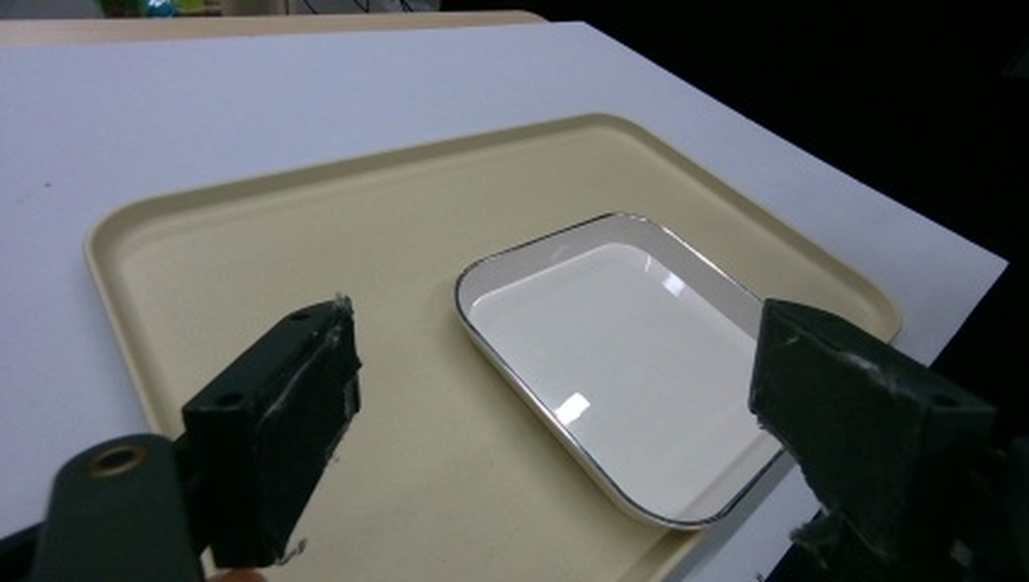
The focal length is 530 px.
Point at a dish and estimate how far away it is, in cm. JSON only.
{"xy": [620, 364], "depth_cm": 25.7}
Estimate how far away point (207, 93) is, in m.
0.353
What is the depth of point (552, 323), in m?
0.267
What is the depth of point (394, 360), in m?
0.229
